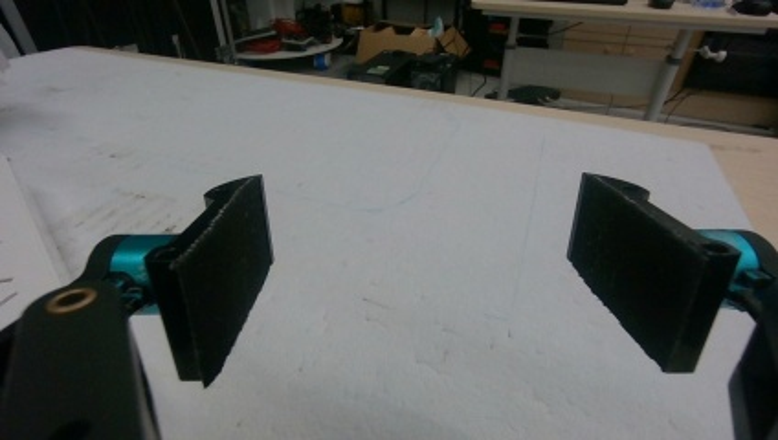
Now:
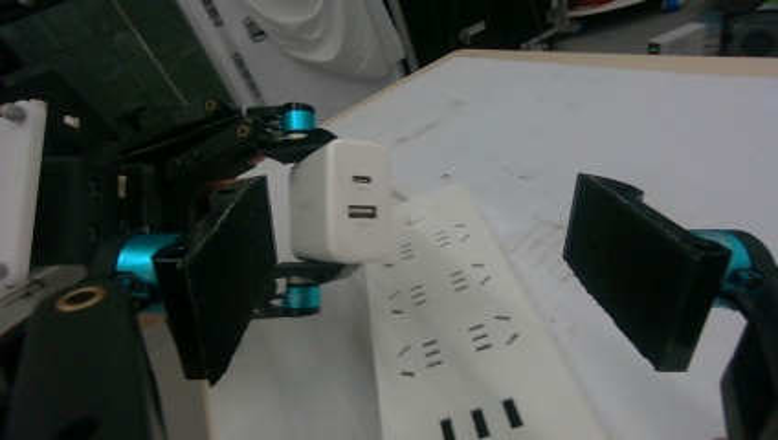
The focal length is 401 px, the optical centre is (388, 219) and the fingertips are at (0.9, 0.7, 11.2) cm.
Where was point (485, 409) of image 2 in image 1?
out of view
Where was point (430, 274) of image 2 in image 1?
out of view
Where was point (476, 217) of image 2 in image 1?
[15, 197]
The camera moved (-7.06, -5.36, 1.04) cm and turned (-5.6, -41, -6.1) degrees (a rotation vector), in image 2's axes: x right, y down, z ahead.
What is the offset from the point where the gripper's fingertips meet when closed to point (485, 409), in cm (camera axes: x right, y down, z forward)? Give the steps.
Match in image 1: out of view, so can't triangulate
Estimated depth ≈ 16.9 cm
Right of the camera = (x - centre x) * depth / focal length = (485 - 388) * 16.9 / 401 = 4.1 cm
Down from the camera = (y - centre y) * depth / focal length = (409 - 219) * 16.9 / 401 = 8.0 cm
Offset = (right, down, depth) - fingertips = (4.1, 8.0, 16.9) - (0.9, 0.7, 11.2) = (3.2, 7.3, 5.7) cm
Between the fingers? no
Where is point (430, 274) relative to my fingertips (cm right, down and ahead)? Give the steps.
Match in image 1: out of view, so can't triangulate
Estimated depth ≈ 24.4 cm
Right of the camera = (x - centre x) * depth / focal length = (430 - 388) * 24.4 / 401 = 2.6 cm
Down from the camera = (y - centre y) * depth / focal length = (274 - 219) * 24.4 / 401 = 3.3 cm
Offset = (right, down, depth) - fingertips = (2.6, 3.3, 24.4) - (0.9, 0.7, 11.2) = (1.7, 2.6, 13.2) cm
Between the fingers? no
